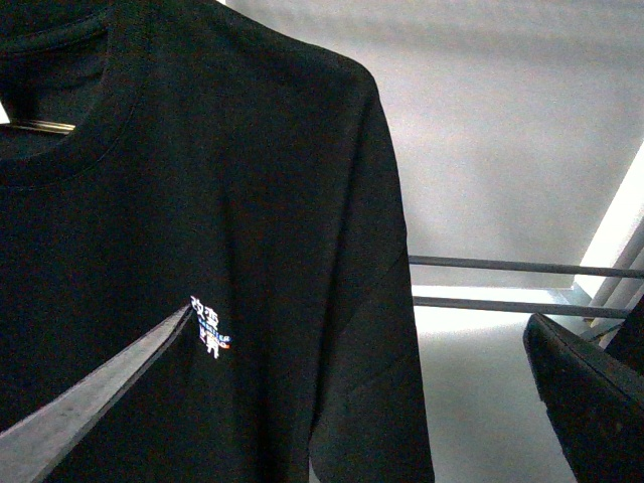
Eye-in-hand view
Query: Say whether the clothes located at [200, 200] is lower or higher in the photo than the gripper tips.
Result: The clothes located at [200, 200] is higher in the photo.
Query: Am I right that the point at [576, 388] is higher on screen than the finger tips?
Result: No.
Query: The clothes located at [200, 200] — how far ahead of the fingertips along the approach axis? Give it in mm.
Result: Still 141mm.
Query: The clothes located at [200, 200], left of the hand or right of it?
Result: Left, as far as I can tell.
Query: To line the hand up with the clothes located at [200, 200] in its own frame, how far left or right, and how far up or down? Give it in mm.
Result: Move 82mm left and 28mm down.
